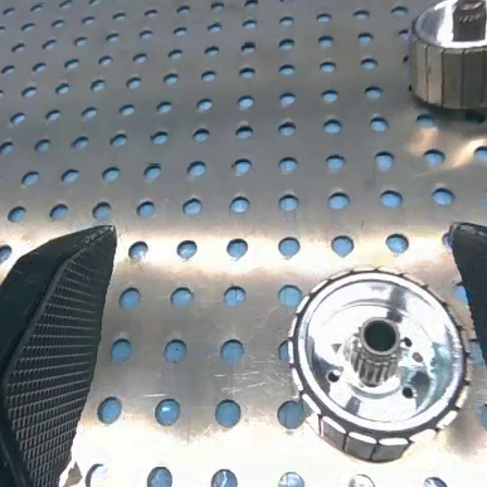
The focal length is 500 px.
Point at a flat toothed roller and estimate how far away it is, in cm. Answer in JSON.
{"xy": [378, 359], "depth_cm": 10.3}
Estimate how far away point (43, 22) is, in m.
0.25
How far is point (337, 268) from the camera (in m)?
0.15
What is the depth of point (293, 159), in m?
0.17
